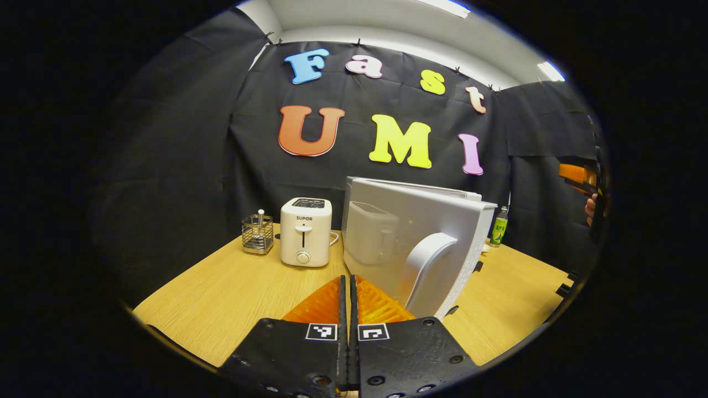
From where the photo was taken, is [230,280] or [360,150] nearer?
[230,280]

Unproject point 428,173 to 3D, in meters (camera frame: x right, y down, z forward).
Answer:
(0.398, -0.170, 0.861)

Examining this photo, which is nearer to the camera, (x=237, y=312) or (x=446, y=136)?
(x=237, y=312)

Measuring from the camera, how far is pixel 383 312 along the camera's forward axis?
0.085 meters

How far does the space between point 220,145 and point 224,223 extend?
0.417 m

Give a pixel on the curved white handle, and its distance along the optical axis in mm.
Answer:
[419,255], 123 mm

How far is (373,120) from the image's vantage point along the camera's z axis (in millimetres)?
803

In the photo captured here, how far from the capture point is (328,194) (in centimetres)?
79.1

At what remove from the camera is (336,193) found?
2.619ft

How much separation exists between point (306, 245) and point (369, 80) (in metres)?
0.987

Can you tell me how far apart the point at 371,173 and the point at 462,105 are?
2.793ft

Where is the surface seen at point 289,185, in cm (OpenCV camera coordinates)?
(-28.6, -8.5, 75.2)

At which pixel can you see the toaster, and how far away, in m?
(306, 232), 0.369 m

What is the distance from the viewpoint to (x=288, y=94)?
70.0 cm

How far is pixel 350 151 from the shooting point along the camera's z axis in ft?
2.609

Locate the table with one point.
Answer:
(232, 287)

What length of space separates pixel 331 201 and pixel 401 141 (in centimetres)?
49.8

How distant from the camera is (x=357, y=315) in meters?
0.080

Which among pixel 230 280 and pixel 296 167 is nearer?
pixel 230 280

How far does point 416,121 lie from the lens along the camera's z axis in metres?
0.837
